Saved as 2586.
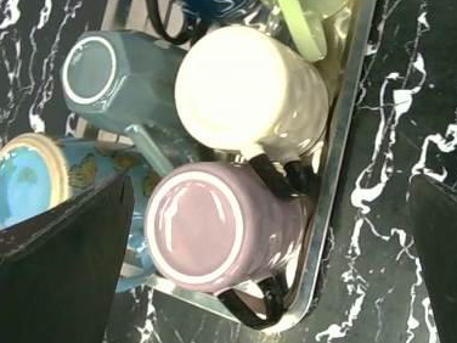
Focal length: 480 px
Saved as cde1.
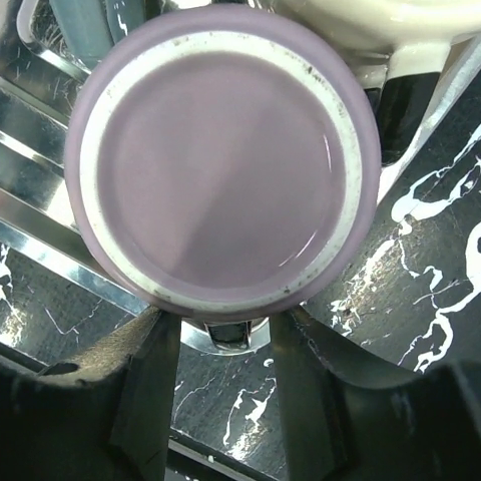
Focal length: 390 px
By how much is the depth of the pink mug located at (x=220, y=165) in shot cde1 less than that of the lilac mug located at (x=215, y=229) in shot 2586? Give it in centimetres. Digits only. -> 20.0
